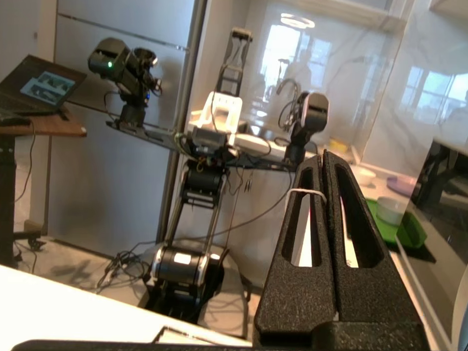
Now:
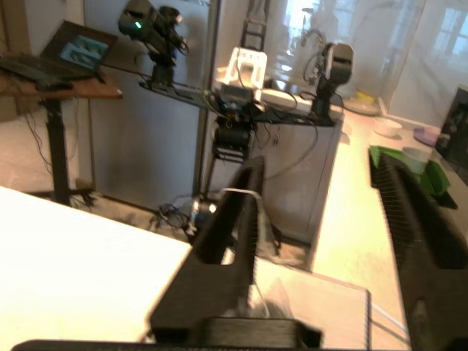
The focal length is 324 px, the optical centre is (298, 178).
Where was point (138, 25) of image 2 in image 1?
[109, 64]
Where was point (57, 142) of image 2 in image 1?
[3, 181]
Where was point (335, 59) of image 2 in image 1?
[310, 107]
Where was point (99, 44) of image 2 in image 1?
[65, 80]
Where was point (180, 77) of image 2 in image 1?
[151, 118]
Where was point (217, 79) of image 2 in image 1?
[190, 122]
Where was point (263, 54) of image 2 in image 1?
[239, 99]
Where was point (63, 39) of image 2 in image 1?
[26, 74]
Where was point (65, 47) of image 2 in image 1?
[27, 82]
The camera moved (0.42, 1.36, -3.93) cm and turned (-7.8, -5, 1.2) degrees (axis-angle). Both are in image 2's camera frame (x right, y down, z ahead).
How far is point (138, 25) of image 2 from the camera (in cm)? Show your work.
Same point in image 1: (109, 64)
Lens distortion: small
Corrected for the turn = (109, 64) rotated by (7.8, 5, -1.2) degrees = (133, 22)
Parallax in x = 133 - 138 = -5 px, too small to triangulate
Depth by eye: about 97.4 cm
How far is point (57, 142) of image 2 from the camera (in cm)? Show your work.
Same point in image 1: (3, 181)
Lens distortion: too large to triangulate
Depth by eye: about 132.0 cm
